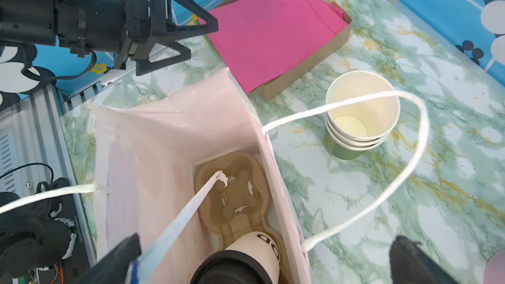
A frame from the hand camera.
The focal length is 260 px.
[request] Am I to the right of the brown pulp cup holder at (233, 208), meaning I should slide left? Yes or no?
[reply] yes
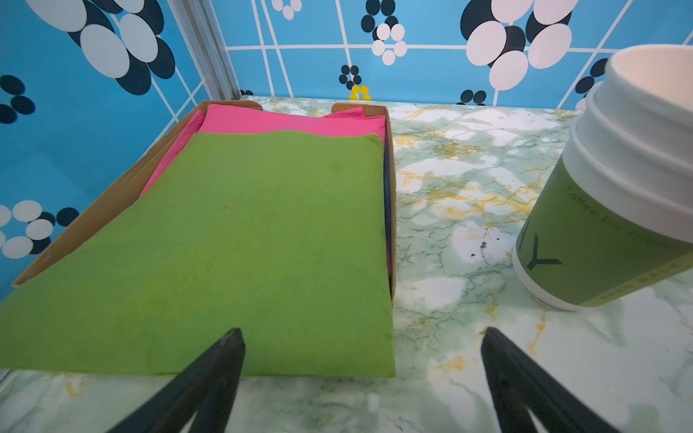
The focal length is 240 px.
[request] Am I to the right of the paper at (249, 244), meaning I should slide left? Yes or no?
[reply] yes
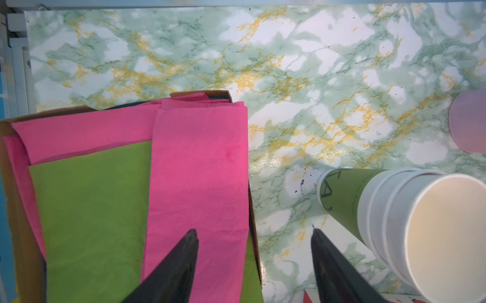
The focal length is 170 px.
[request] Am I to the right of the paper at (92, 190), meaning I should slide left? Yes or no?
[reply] yes
